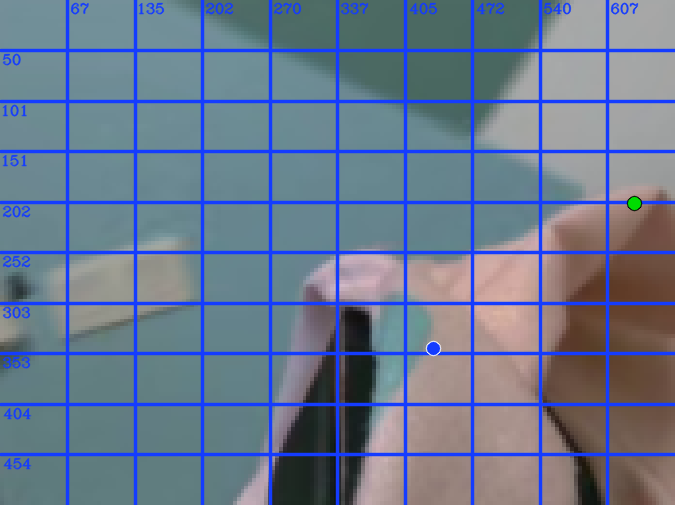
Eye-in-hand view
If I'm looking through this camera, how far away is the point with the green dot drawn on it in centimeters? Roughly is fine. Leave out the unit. 10
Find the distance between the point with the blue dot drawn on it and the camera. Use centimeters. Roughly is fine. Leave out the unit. 7
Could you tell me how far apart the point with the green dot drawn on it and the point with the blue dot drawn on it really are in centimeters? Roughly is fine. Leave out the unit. 5
